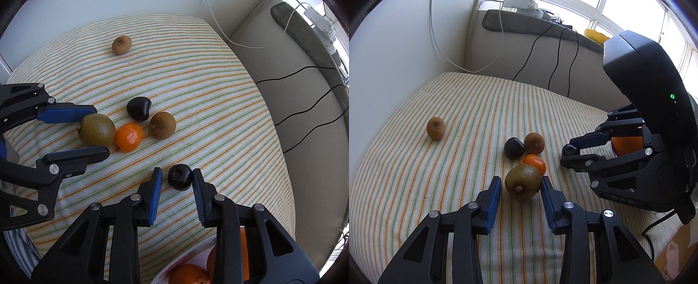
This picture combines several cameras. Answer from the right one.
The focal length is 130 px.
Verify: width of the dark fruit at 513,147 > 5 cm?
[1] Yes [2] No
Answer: 2
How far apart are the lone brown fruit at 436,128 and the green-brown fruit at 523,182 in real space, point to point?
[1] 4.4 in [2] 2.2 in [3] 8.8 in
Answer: 1
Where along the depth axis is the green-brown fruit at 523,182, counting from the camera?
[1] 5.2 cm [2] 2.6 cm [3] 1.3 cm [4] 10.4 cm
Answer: 4
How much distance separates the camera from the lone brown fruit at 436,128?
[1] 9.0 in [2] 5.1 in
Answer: 2
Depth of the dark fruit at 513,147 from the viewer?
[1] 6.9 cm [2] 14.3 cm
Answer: 2
